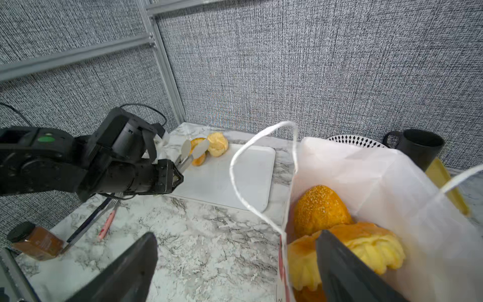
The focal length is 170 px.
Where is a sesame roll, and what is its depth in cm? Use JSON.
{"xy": [319, 209], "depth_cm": 26.5}
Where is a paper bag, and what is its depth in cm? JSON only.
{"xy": [391, 188], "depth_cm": 21.4}
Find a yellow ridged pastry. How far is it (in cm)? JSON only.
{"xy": [373, 248], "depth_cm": 18.6}
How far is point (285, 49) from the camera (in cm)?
56.7
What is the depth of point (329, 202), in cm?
26.4
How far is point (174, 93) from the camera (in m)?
0.90
